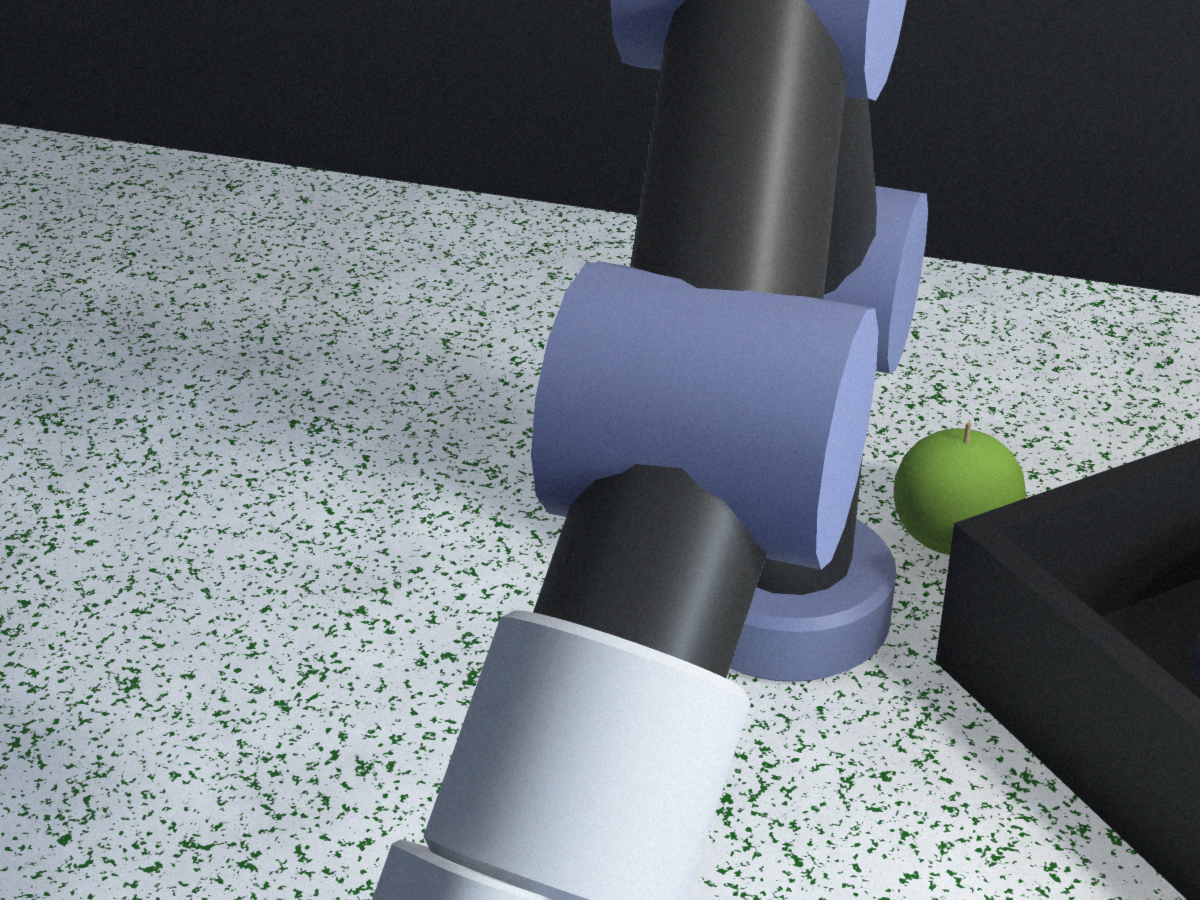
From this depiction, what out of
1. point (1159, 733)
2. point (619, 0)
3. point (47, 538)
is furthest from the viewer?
point (47, 538)

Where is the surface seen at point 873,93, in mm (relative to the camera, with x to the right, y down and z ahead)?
(85, -110, 611)

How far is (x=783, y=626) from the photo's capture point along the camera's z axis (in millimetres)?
833

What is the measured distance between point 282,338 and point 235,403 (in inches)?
2.68

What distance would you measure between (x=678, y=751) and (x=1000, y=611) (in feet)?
1.10

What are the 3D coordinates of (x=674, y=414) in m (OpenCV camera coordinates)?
(0.019, -0.009, 0.514)

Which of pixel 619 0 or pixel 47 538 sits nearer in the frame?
pixel 619 0

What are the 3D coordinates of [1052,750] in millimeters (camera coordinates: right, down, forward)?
(183, 122, 800)

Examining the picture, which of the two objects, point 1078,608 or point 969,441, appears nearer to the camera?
point 1078,608

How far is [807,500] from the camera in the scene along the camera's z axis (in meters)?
0.51

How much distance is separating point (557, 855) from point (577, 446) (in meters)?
0.11

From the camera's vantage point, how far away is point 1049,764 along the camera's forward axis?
0.80 metres

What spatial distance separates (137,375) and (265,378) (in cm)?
6.9

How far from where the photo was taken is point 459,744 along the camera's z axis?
0.52 metres

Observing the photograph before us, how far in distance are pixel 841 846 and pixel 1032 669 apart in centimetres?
10.7

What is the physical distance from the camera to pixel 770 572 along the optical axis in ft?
2.76

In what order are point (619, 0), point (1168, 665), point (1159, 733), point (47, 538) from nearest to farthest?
point (619, 0) → point (1159, 733) → point (1168, 665) → point (47, 538)

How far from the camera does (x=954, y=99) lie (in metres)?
1.26

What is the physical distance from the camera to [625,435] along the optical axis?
520mm

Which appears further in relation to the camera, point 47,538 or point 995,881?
point 47,538

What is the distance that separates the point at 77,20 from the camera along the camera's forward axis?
141.6 cm

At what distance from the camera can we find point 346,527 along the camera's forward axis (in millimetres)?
943

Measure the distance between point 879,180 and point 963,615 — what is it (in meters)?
0.54
